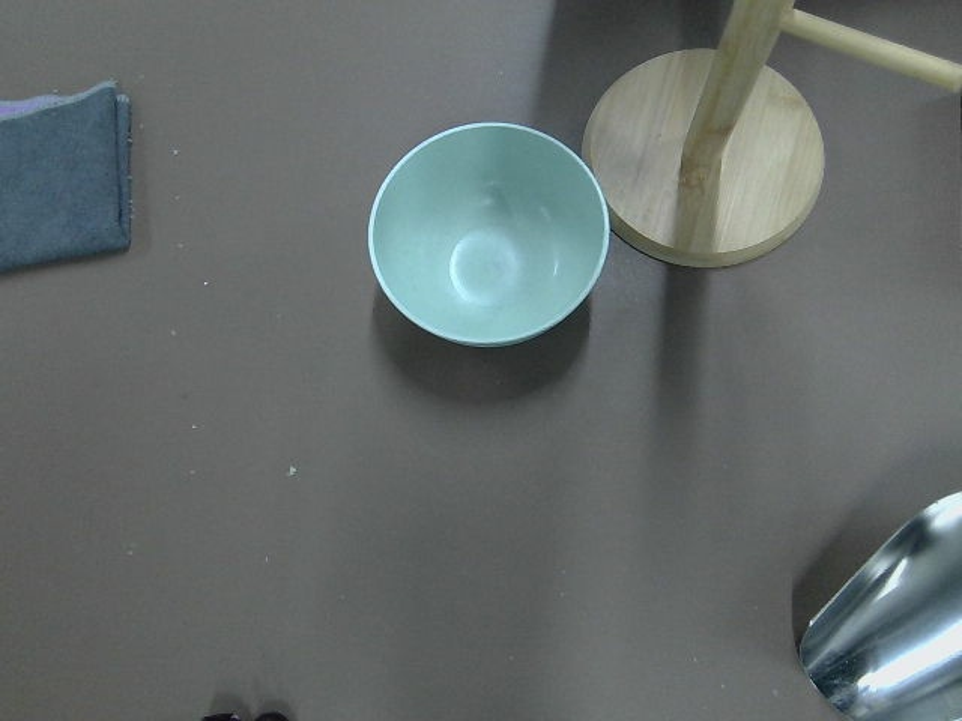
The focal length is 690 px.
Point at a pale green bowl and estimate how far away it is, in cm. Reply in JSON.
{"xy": [489, 226], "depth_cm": 43.1}
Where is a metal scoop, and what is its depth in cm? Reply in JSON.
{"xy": [880, 652], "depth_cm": 35.2}
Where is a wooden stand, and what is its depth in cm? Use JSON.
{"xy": [702, 149], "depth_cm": 41.3}
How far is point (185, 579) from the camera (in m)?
0.40
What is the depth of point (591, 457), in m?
0.40
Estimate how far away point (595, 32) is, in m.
0.48
